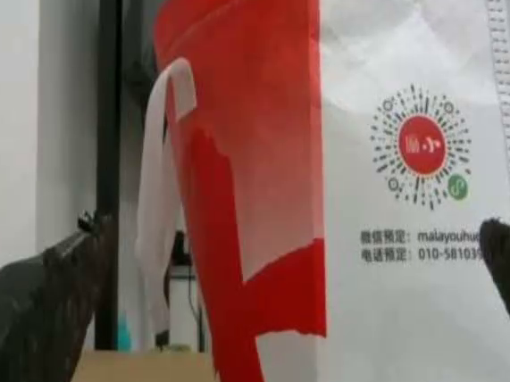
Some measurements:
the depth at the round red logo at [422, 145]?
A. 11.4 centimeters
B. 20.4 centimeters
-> B. 20.4 centimeters
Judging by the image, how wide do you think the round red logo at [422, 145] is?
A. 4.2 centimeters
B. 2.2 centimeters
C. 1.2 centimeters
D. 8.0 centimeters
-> B. 2.2 centimeters
